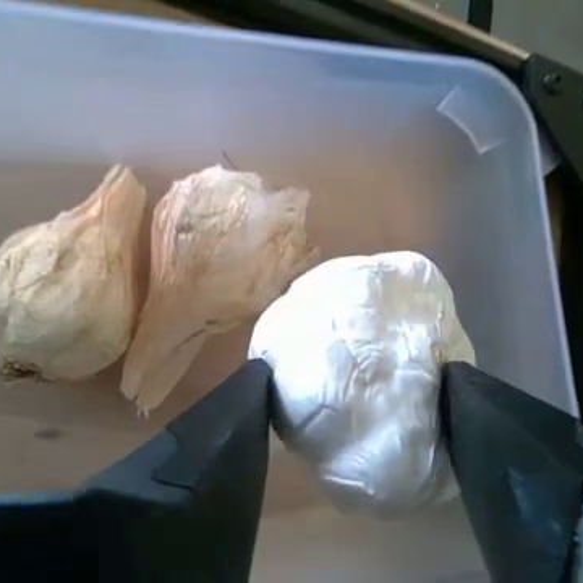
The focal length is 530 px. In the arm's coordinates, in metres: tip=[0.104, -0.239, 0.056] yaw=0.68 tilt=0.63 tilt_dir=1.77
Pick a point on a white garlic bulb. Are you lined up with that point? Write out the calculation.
White garlic bulb: at (363, 370)
Where the gripper would land if lowered vertically: (366, 382)
Offset right in the image ≈ -0.007 m
Offset up in the image ≈ 0.001 m
Image right, in the arm's axes = (cos(yaw), sin(yaw)) = (cos(0.68), sin(0.68)) = (0.778, 0.629)
Image up, in the arm's axes = (-sin(yaw), cos(yaw)) = (-0.629, 0.778)
Move = offset right × image right + offset up × image up = -0.007 × (0.778, 0.629) + 0.001 × (-0.629, 0.778) = (-0.006, -0.004) m
Goal = tip + move = (0.104, -0.239) + (-0.006, -0.004) = (0.098, -0.243) m
Length of the move = √((-0.006)² + (-0.004)²) = 0.007 m
Lined up (within 0.02 m)? 0.007 < 0.02, so yes
